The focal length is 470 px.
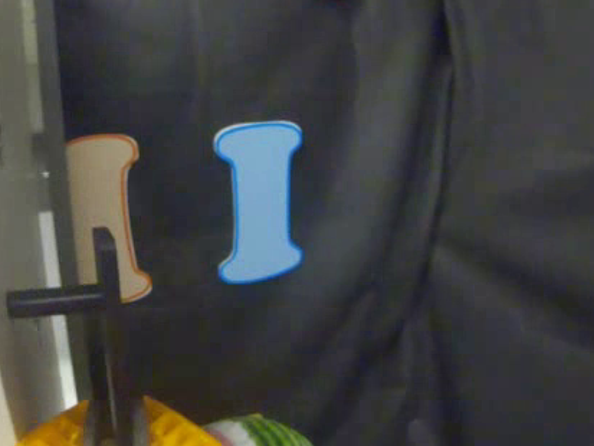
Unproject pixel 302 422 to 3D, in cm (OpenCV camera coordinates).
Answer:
(4.3, 43.9, 85.3)

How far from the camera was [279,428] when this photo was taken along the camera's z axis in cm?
62.7

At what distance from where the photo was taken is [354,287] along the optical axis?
0.759 metres

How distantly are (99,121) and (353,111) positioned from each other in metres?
0.375

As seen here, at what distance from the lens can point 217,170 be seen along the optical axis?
65.1 centimetres

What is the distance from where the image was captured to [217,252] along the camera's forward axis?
68.5cm

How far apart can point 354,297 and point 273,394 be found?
25.2 centimetres

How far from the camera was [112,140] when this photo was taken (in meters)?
0.577

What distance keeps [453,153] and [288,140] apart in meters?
0.277

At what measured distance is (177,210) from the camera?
2.108 ft

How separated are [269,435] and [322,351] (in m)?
0.227

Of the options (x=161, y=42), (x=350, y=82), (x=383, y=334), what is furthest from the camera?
(x=383, y=334)

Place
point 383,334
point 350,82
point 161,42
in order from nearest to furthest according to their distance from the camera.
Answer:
point 161,42
point 350,82
point 383,334

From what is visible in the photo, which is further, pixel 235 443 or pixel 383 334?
pixel 383 334

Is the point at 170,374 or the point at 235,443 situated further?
the point at 170,374

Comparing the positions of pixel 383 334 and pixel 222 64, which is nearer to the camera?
pixel 222 64

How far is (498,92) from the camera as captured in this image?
637mm

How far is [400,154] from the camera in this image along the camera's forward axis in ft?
2.320

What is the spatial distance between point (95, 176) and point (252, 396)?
517 mm

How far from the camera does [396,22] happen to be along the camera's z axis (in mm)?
678

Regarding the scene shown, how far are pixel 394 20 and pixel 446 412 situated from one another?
0.750 metres

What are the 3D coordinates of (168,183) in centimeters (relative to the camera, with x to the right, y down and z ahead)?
(-17.7, -6.3, 62.7)

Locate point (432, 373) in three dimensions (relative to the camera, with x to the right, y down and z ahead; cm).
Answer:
(27.8, 30.6, 81.6)
